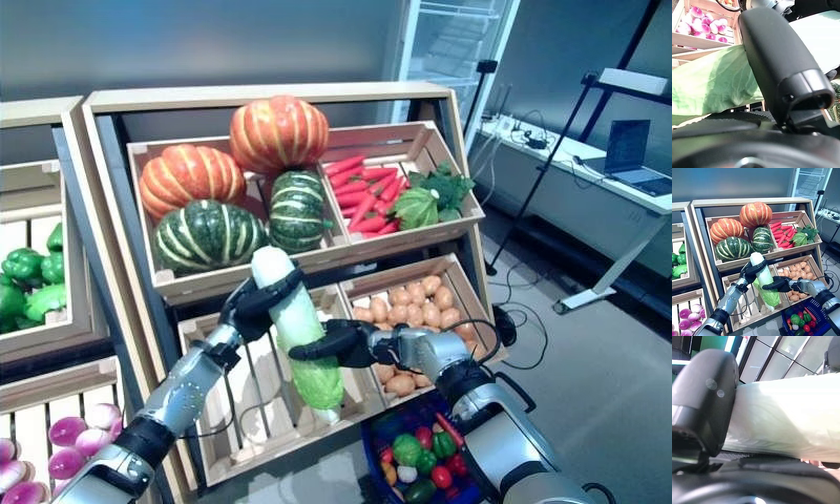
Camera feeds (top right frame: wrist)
**depth from camera for the surface at <709, 84>**
From the viewpoint of this photo, the surface at <709, 84> is 9.5 cm away.

**Can you tell how far the surface at <718, 67> is from the camera?**
The depth at the surface at <718, 67> is 9.6 cm.

**Between the surface at <739, 36> and the surface at <740, 80>, which is nearer the lens?**
Weighing the surface at <740, 80> against the surface at <739, 36> for camera distance, the nearer is the surface at <740, 80>.

**Answer this for the image: the surface at <805, 7> closer to the camera than the surface at <819, 116>?**
No

**Kindly provide the distance between the surface at <805, 7> and the surface at <740, 80>.**
The surface at <805, 7> and the surface at <740, 80> sit about 15.1 cm from each other.

**distance from camera to the surface at <699, 49>?**
The estimated depth of the surface at <699, 49> from the camera is 49.6 cm.

